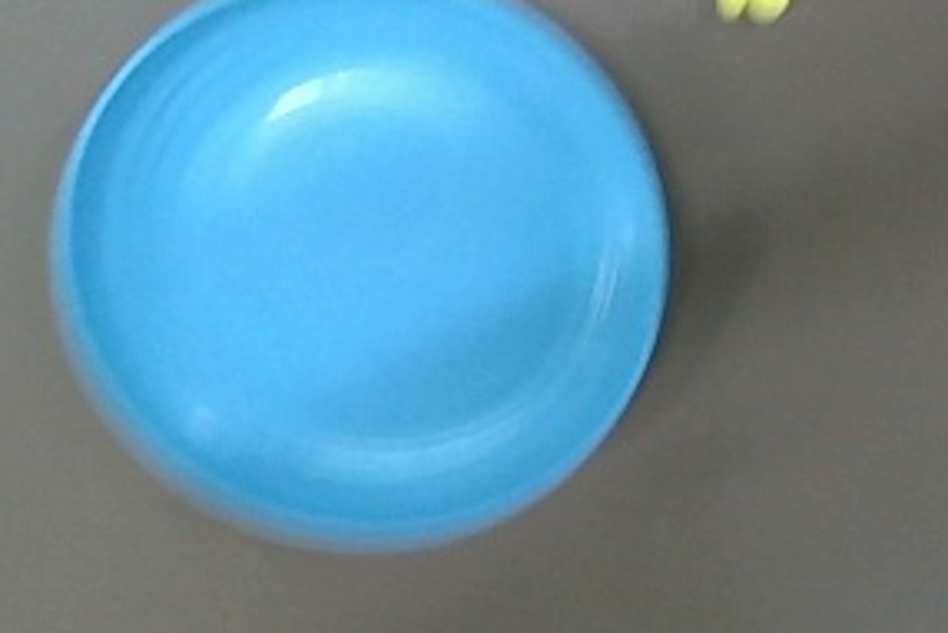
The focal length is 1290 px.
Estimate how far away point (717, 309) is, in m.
0.464
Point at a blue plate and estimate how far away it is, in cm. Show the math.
Pixel: (366, 250)
Edges: (54, 253), (664, 253)
Span in the image = 664 - 54 = 610 px
Real span ≈ 19.9 cm
Depth = focal length · real span / span in the image = 1290 · 19.9 / 610 = 42.1 cm
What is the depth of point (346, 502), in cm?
45.3
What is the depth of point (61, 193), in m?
0.433
